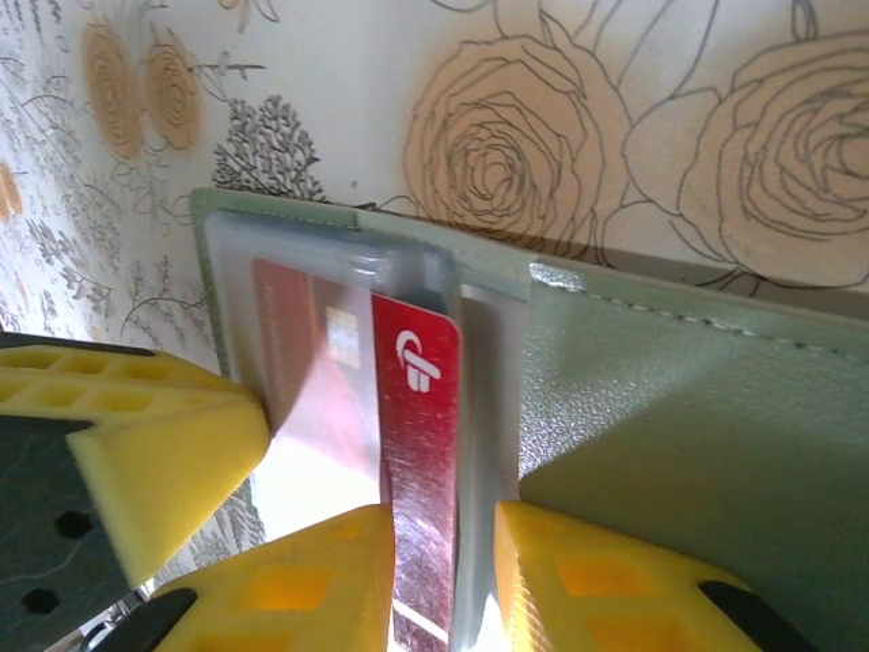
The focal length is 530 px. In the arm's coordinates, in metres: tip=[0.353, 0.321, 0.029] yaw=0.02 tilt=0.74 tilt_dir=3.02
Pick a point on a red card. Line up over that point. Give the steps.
Red card: pixel (414, 448)
Going straight down, the gripper lands at: (448, 524)
Offset right in the picture: about -0.007 m
Offset up in the picture: about 0.013 m
Picture right, in the arm's axes = (cos(yaw), sin(yaw)) = (cos(0.02), sin(0.02)) = (1.000, 0.020)
Picture up, in the arm's axes = (-sin(yaw), cos(yaw)) = (-0.020, 1.000)
Move = offset right * picture right + offset up * picture up = -0.007 * (1.000, 0.020) + 0.013 * (-0.020, 1.000) = (-0.007, 0.013) m
Goal = tip + move = (0.353, 0.321) + (-0.007, 0.013) = (0.346, 0.334) m
Length of the move = sqrt((-0.007)^2 + 0.013^2) = 0.015 m
Lined up to begin with (within 0.02 m)? 0.015 < 0.02, so yes
